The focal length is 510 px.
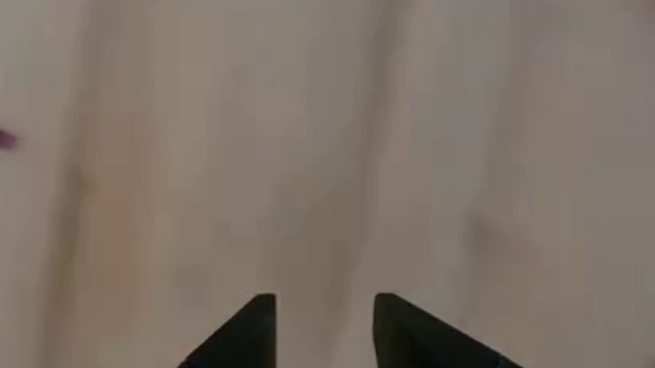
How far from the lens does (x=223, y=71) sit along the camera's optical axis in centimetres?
23.1

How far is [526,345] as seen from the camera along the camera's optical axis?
0.236 meters

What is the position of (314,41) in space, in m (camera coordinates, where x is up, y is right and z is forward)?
(0.063, -0.006, 0.233)

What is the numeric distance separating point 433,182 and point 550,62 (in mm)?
73

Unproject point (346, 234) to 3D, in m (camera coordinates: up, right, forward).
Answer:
(-0.023, 0.008, 0.233)

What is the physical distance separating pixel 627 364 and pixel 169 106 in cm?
23.9

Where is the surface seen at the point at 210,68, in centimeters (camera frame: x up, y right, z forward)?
(5.2, -5.3, 23.1)

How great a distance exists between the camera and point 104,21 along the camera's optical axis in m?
0.229

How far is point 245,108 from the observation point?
0.232 metres

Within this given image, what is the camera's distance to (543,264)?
23.7 cm

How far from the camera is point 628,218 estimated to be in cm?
23.9

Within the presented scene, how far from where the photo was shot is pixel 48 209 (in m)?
0.227

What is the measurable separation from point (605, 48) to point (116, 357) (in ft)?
0.859

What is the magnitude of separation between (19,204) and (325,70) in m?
0.154

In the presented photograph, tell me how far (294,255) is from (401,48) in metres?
0.104

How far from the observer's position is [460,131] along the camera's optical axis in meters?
0.236

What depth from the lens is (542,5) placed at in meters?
0.238

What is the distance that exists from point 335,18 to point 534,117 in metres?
0.099
